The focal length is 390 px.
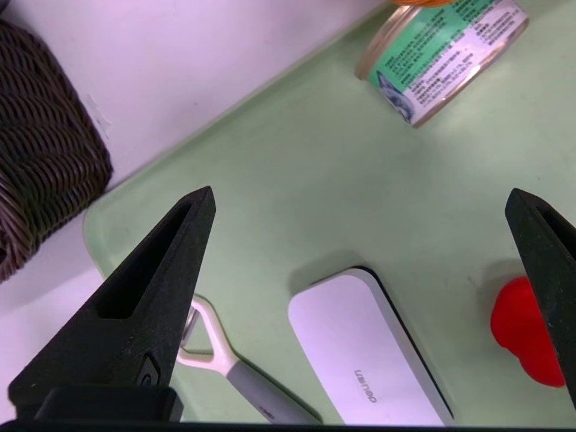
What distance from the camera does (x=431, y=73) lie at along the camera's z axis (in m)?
0.140

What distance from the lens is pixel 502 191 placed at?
193 millimetres

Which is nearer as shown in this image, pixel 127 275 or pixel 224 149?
pixel 127 275

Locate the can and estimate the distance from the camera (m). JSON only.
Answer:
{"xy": [442, 53], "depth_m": 0.136}

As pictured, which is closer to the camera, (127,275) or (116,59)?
(127,275)

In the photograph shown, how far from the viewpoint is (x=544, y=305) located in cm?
9.1

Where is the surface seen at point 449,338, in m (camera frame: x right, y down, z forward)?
(0.098, 0.075, 0.227)

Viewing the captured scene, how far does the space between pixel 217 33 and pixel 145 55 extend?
63 millimetres

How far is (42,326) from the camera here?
0.436 metres

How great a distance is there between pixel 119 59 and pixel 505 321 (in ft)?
0.993

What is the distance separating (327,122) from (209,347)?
206 millimetres

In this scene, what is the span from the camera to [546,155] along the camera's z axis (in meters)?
0.179

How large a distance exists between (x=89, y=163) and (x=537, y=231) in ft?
0.954

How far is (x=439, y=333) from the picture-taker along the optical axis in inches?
9.02

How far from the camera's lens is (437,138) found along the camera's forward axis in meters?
0.201

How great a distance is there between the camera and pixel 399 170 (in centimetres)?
21.5

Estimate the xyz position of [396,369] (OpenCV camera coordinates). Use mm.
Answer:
(61, 87, 214)
